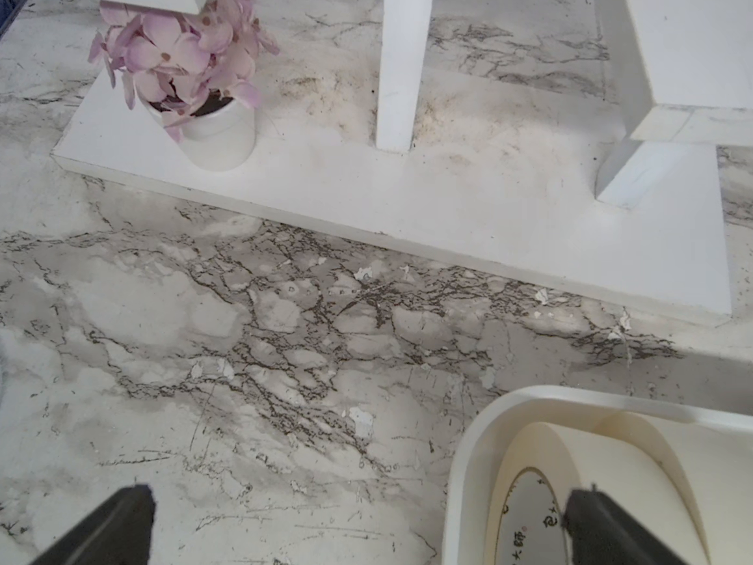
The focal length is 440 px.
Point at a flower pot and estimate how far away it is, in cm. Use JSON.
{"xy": [215, 137], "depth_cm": 26.8}
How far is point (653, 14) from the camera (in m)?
0.163
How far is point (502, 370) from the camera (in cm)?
27.4
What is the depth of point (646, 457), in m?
0.172
